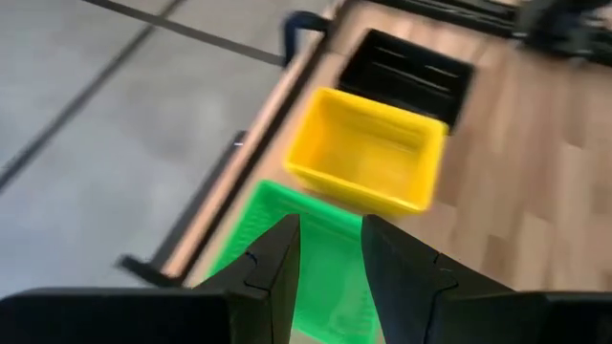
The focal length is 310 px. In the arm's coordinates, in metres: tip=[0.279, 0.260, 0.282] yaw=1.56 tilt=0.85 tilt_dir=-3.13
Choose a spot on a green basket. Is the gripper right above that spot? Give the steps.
Green basket: at (335, 315)
Where the gripper would land: (324, 305)
Offset right in the picture ~ 0.011 m
Offset up in the picture ~ -0.010 m
Picture right, in the arm's axes = (cos(yaw), sin(yaw)) = (cos(1.56), sin(1.56)) = (0.011, 1.000)
Picture up, in the arm's axes = (-sin(yaw), cos(yaw)) = (-1.000, 0.011)
Move = offset right * picture right + offset up * picture up = 0.011 * (0.011, 1.000) + (-0.010) * (-1.000, 0.011) = (0.010, 0.011) m
Target = tip + move = (0.279, 0.260) + (0.010, 0.011) = (0.289, 0.271) m
Distance to move = sqrt(0.010**2 + 0.011**2) = 0.015 m
Lined up (within 0.02 m)? 0.015 < 0.02, so yes
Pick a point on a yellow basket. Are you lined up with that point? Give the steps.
Yellow basket: at (364, 157)
Where the gripper would land: (324, 305)
Offset right in the picture ~ 0.056 m
Offset up in the picture ~ 0.178 m
Picture right, in the arm's axes = (cos(yaw), sin(yaw)) = (cos(1.56), sin(1.56)) = (0.011, 1.000)
Picture up, in the arm's axes = (-sin(yaw), cos(yaw)) = (-1.000, 0.011)
Move = offset right * picture right + offset up * picture up = 0.056 * (0.011, 1.000) + 0.178 * (-1.000, 0.011) = (-0.177, 0.058) m
Target = tip + move = (0.279, 0.260) + (-0.177, 0.058) = (0.102, 0.318) m
Distance to move = sqrt((-0.177)**2 + 0.058**2) = 0.186 m
Lined up (within 0.02 m)? 0.186 >= 0.02, so no
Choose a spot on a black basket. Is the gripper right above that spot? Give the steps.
Black basket: at (396, 73)
Where the gripper would land: (324, 305)
Offset right in the picture ~ 0.115 m
Offset up in the picture ~ 0.321 m
Picture right, in the arm's axes = (cos(yaw), sin(yaw)) = (cos(1.56), sin(1.56)) = (0.011, 1.000)
Picture up, in the arm's axes = (-sin(yaw), cos(yaw)) = (-1.000, 0.011)
Move = offset right * picture right + offset up * picture up = 0.115 * (0.011, 1.000) + 0.321 * (-1.000, 0.011) = (-0.320, 0.119) m
Target = tip + move = (0.279, 0.260) + (-0.320, 0.119) = (-0.041, 0.379) m
Distance to move = sqrt((-0.320)**2 + 0.119**2) = 0.341 m
Lined up (within 0.02 m)? 0.341 >= 0.02, so no
